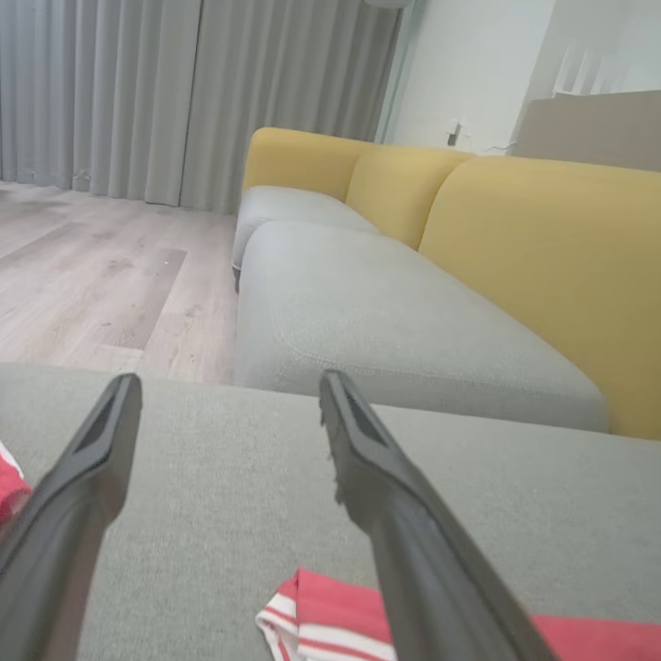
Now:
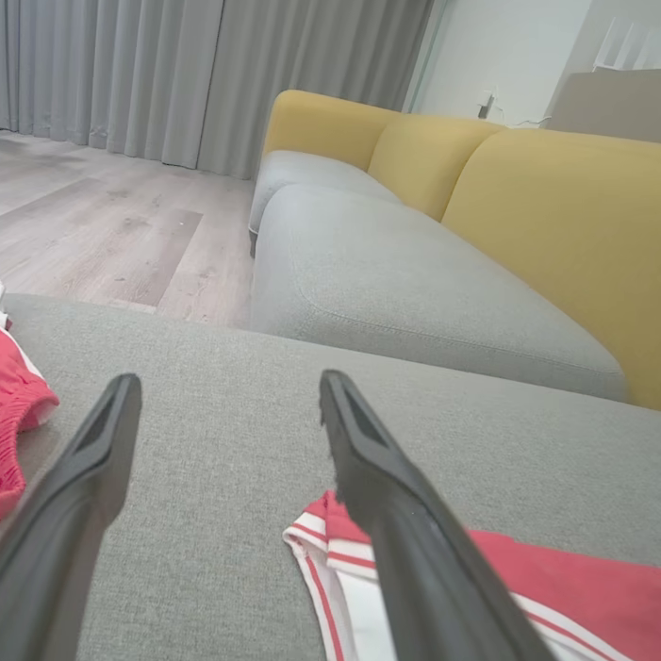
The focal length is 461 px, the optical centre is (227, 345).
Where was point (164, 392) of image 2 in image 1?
[139, 467]
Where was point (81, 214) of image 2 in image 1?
[66, 259]
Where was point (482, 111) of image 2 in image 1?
[451, 139]
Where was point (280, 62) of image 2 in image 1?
[254, 100]
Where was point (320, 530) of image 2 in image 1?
[291, 613]
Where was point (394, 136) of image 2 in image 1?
[368, 167]
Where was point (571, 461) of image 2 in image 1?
[547, 509]
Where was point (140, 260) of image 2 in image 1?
[126, 303]
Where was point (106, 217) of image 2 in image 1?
[91, 261]
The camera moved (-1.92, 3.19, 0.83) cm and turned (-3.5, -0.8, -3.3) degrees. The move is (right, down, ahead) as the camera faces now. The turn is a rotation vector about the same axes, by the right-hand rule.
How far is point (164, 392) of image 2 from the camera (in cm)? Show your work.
Same point in image 1: (139, 467)
Lens distortion: small
With the camera's turn undone = (139, 467) rotated by (3.5, 0.8, 3.3) degrees = (141, 432)
Shift in y = 432 - 392 = 40 px
Pixels from centre = 432 - 345 = 87 px
Depth = (focal length * move down - pixels from centre * move ahead) / shift = (461 * 3.19 - 87 * 0.83) / 40 = (1470.59 - 72.21) / 40 = 1398.38 / 40 = 35.0 cm
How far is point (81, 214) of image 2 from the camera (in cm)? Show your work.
Same point in image 1: (66, 259)
Lens distortion: small
With the camera's turn undone = (66, 259) rotated by (3.5, 0.8, 3.3) degrees = (77, 221)
Shift in y = 221 - 214 = 7 px, too small to triangulate
Depth by eye ~ 202.7 cm
